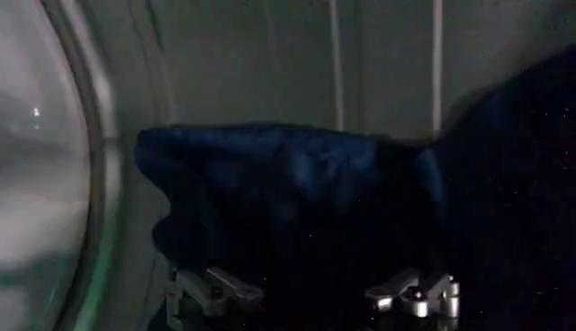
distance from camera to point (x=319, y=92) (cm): 20
